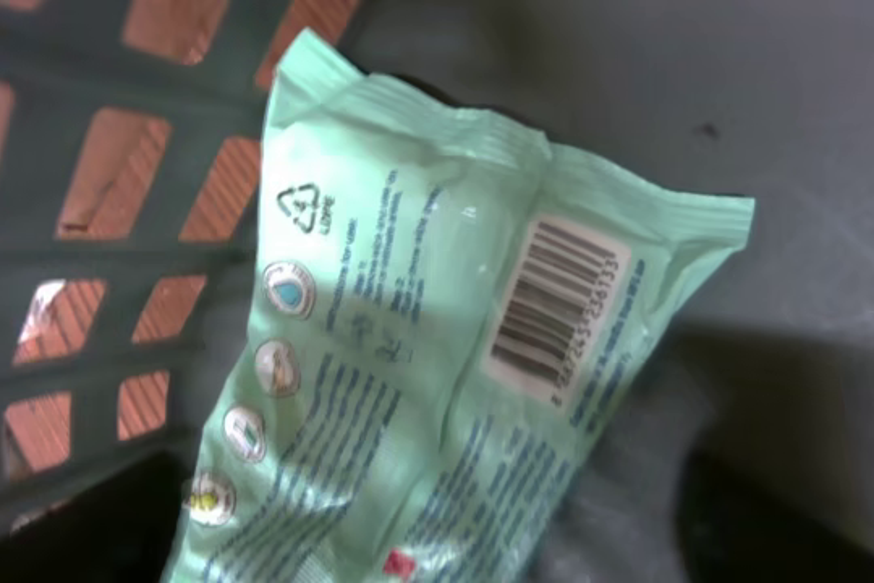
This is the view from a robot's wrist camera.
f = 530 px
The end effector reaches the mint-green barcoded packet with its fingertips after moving 0.4in right, 1.5in up and 0.4in forward.
